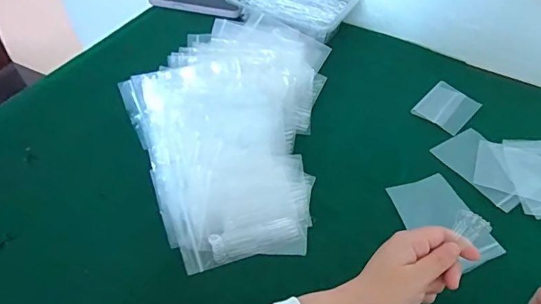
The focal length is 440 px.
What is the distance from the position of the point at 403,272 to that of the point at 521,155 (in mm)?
287

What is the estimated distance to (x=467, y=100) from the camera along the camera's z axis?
0.593m

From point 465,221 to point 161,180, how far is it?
0.971 feet

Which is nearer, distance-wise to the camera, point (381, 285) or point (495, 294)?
point (381, 285)

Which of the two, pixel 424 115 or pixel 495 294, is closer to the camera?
pixel 495 294

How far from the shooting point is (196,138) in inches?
18.57

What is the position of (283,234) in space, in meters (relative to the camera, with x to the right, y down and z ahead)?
(0.014, 0.086, 0.451)

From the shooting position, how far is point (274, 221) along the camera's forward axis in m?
0.454

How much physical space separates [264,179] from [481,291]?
24.6 cm

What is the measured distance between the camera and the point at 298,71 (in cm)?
55.2

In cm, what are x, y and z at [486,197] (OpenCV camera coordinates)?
(24.7, 5.1, 47.8)

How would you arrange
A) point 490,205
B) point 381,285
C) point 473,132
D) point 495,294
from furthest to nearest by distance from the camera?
point 473,132, point 490,205, point 495,294, point 381,285

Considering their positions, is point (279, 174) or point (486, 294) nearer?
point (486, 294)

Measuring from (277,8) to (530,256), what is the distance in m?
0.477

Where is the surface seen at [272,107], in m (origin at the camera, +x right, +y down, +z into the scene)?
(0.004, -0.049, 0.506)

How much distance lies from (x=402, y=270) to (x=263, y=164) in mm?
192

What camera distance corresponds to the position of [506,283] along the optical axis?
15.87 inches

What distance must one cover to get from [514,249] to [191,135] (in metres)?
0.358

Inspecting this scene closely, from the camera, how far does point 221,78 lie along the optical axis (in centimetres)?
51.3

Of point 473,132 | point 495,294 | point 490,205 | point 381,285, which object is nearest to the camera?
point 381,285

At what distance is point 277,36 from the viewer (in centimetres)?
60.7

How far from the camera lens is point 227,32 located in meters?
0.606

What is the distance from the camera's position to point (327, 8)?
0.672m
